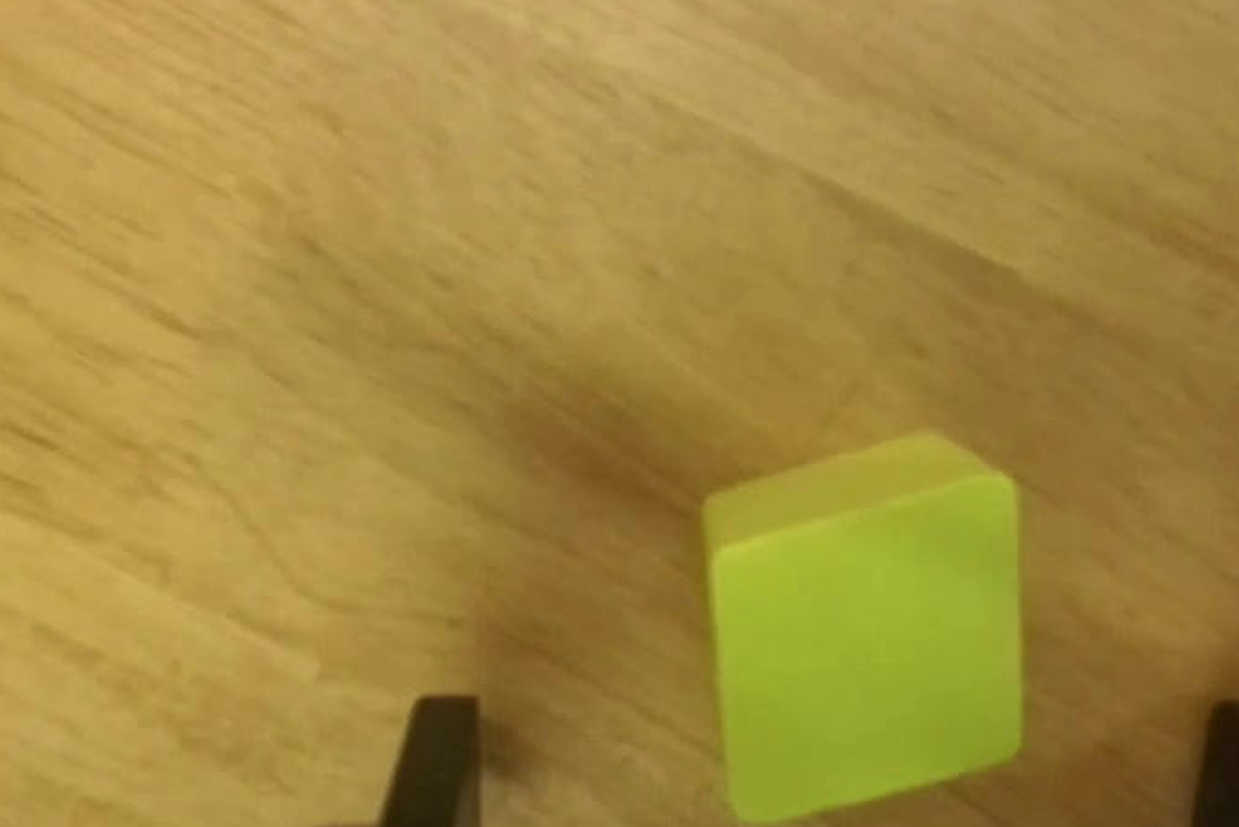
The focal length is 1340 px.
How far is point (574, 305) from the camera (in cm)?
15.6
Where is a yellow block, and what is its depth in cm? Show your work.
Location: (871, 644)
Endpoints: (711, 640), (1021, 614)
Apparent span = sqrt((1021 - 711)^2 + (640 - 614)^2) = 311 px
Physical span: about 2.9 cm
Distance = focal length * physical span / apparent span = 1340 * 2.9 / 311 = 12.5 cm
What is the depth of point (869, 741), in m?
0.131
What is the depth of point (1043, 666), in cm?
16.2
